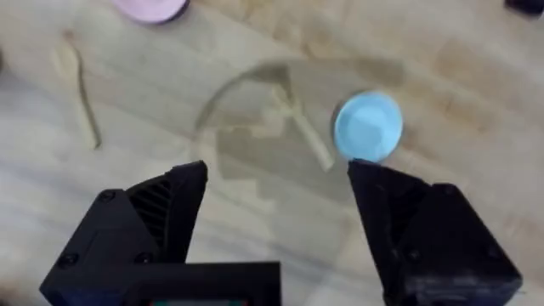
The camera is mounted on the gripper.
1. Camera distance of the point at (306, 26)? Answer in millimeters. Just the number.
341
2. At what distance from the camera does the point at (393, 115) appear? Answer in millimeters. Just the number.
359
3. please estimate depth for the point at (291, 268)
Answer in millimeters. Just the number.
400
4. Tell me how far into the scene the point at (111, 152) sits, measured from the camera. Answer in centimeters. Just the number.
35.2
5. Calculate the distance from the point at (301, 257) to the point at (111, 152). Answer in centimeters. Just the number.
26.1
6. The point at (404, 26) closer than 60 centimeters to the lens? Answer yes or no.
yes
